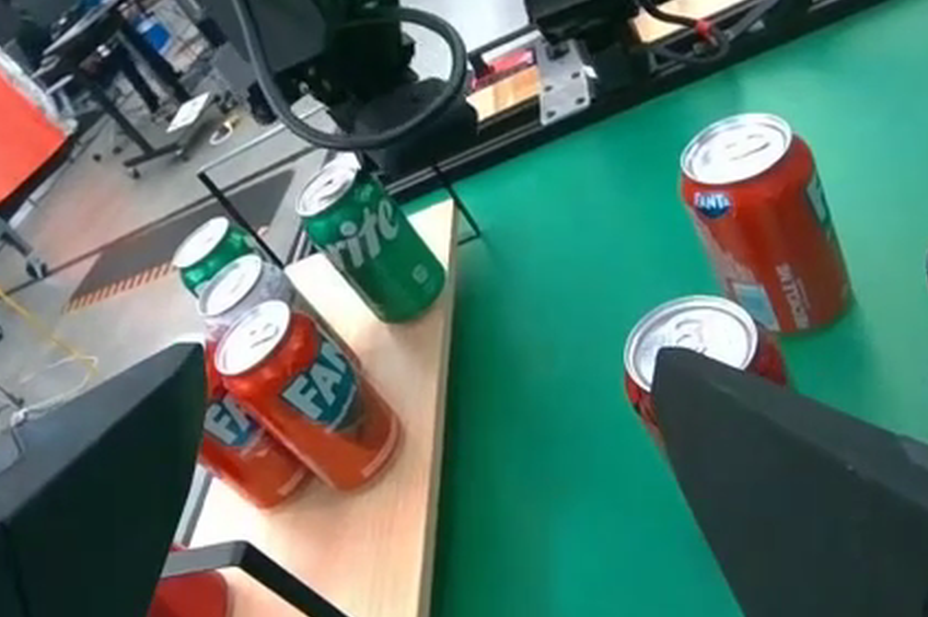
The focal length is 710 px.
[request] For the longest reach from an image edge to the red can at <751, 191>, should the arm enter from the right or left edge?
[reply] Left.
[request] Reading the scene left to right like a line of text, which comes first, the red can at <751, 191> or the green Sprite can at <357, 226>?
[reply] The green Sprite can.
